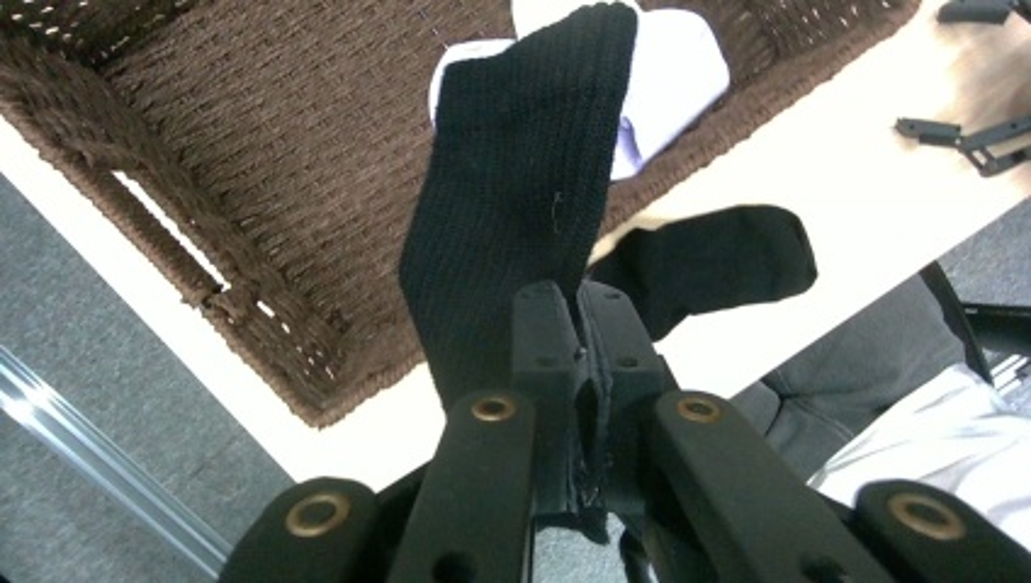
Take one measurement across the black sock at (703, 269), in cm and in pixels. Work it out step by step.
Actual size: about 7.7 cm
Endpoints: (687, 220), (717, 310)
Apparent size = sqrt((717 - 687)^2 + (310 - 220)^2) = 95 px
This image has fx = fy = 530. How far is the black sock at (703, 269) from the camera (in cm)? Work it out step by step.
Distance from the camera = focal length * actual size / apparent size = 530 * 7.7 / 95 = 43.0 cm
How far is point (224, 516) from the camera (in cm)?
112.6
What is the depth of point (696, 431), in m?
0.067
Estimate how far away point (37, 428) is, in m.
1.037
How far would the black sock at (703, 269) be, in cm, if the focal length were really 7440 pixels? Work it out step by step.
Distance from the camera = focal length * actual size / apparent size = 7440 * 7.7 / 95 = 603.0 cm
